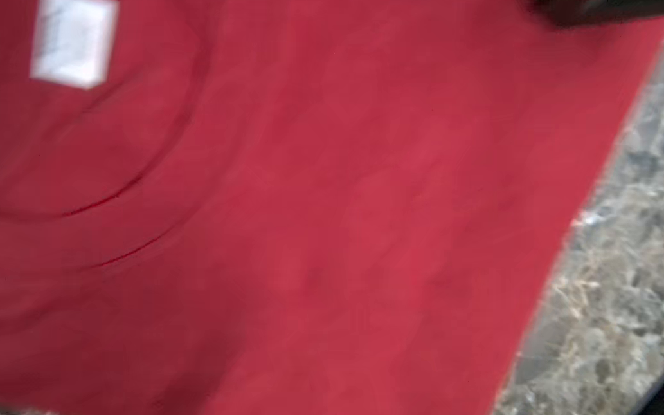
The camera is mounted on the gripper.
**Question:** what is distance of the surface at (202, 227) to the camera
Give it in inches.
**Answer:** 6.1 in

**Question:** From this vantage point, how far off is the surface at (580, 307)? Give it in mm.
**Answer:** 193 mm

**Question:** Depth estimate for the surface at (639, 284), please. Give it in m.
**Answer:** 0.198 m

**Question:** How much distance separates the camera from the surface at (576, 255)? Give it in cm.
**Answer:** 19.0 cm

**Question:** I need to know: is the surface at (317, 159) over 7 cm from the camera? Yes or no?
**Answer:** Yes

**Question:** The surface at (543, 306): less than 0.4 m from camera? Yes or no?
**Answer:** Yes

